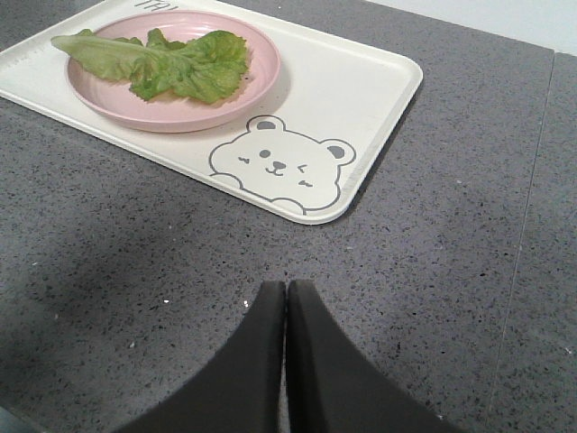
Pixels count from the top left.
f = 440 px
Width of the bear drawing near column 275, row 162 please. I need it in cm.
Roughly 10.5cm.
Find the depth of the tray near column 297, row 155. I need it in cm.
Roughly 39.1cm.
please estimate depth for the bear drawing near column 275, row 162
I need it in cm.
Roughly 38.2cm.
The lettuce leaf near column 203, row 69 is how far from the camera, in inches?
Roughly 17.2in.
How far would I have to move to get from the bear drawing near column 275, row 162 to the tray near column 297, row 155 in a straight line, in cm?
Roughly 2.3cm.
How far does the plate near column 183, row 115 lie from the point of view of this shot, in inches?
Roughly 16.1in.
